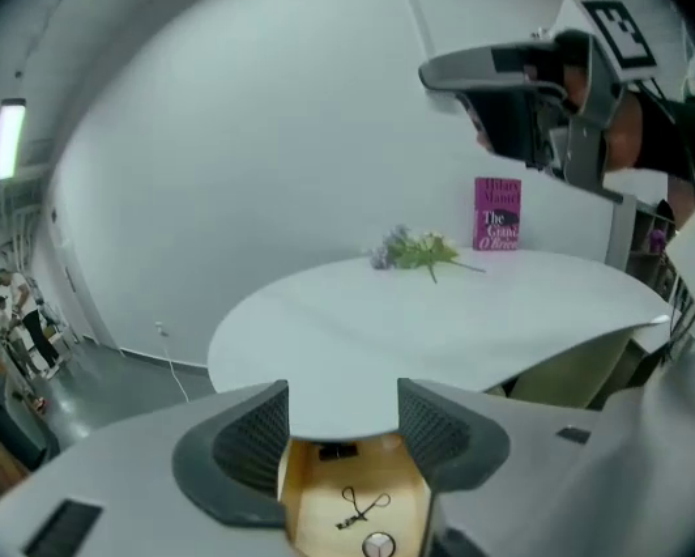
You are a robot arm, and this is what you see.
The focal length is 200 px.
Which is farther from the spot the photo was taken from, the spot at pixel (489, 215) or the spot at pixel (220, 390)?
the spot at pixel (489, 215)
What's the camera's distance to the spot at pixel (209, 164) in inches?
25 inches
What's the spatial distance between the spot at pixel (383, 411) and the spot at pixel (209, 164) in inches?
38 inches
Depth of the spot at pixel (494, 356) from the viewer in inches?
8 inches
Estimate the distance that separates the spot at pixel (220, 390) and the spot at pixel (221, 134). Use inches.
34 inches
camera to the spot at pixel (380, 263) distance pls
Use inches.
22 inches
Is the spot at pixel (383, 411) or the spot at pixel (221, 134) the nearer one?
the spot at pixel (383, 411)
